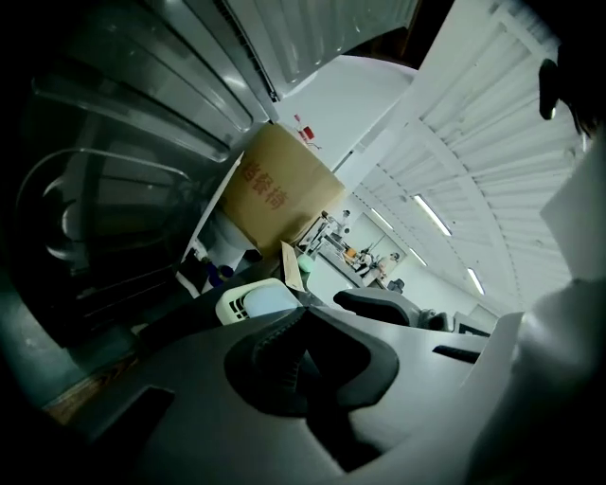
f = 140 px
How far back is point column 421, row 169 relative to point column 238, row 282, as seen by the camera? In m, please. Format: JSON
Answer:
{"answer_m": 1.94}
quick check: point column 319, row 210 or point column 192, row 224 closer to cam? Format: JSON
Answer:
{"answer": "point column 192, row 224"}
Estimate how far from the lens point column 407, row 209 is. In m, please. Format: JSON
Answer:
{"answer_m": 3.83}
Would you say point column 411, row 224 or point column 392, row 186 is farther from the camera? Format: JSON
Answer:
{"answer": "point column 411, row 224"}
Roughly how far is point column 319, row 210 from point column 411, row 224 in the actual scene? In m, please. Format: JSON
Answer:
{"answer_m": 5.33}
